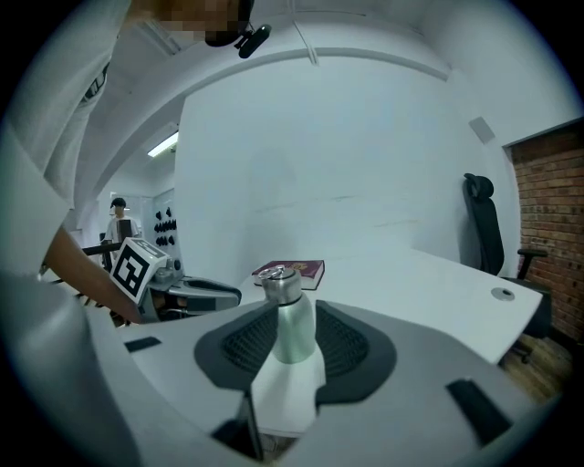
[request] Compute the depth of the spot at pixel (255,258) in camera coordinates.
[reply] 70.2 centimetres
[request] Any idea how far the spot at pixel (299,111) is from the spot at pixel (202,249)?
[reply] 97.0 centimetres
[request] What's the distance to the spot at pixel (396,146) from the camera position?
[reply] 56.1 centimetres
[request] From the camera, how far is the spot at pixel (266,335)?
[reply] 8.6 centimetres
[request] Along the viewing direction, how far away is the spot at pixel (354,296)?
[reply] 31.6 centimetres
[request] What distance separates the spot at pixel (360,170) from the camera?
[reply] 59.8 centimetres
